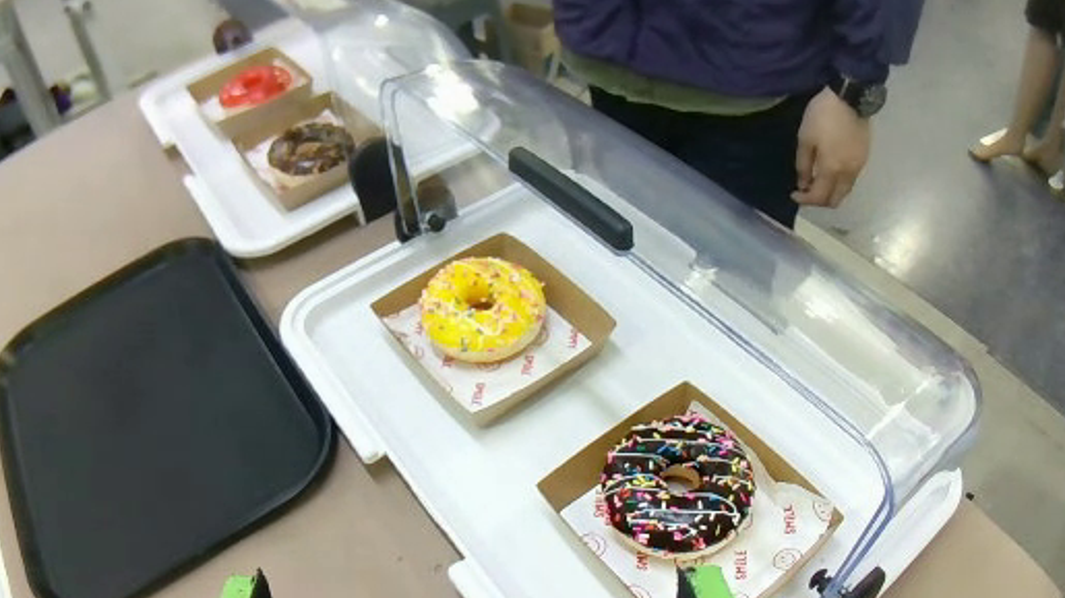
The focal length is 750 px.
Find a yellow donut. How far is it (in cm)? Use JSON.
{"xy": [482, 305], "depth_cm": 58.5}
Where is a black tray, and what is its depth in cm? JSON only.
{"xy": [160, 423], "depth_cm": 58.9}
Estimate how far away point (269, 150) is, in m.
0.778
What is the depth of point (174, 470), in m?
0.557
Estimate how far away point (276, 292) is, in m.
0.681
